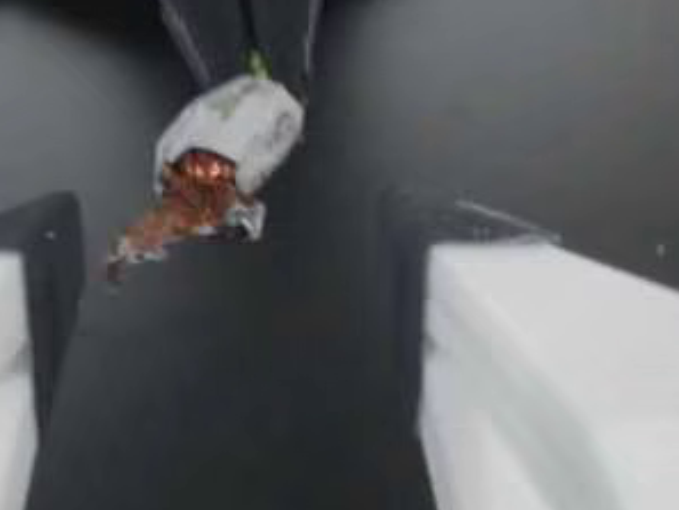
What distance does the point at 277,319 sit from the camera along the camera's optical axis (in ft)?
1.476

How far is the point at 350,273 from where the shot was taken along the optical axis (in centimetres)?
46.1

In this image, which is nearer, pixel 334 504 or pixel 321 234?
pixel 334 504

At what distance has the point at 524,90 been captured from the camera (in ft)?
1.716

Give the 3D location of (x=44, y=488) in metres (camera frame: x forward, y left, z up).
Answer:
(0.410, 0.082, -0.065)

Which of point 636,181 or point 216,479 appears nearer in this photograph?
point 216,479

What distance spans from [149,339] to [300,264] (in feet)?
0.179

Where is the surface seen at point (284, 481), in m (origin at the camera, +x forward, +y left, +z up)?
(0.402, 0.015, -0.061)

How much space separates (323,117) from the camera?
1.724 ft

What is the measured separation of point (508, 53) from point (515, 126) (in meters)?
0.046

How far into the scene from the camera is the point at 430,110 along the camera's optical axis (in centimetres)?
52.1

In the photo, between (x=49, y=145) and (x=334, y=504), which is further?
(x=49, y=145)

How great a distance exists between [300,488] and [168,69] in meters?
0.216

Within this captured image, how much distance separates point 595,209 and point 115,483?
17.6 centimetres

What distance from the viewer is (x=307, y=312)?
45.0 centimetres

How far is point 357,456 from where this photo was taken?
15.98 inches

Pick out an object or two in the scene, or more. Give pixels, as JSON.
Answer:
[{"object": "candy", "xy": [222, 142]}]

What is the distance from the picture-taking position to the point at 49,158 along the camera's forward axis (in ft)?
1.725
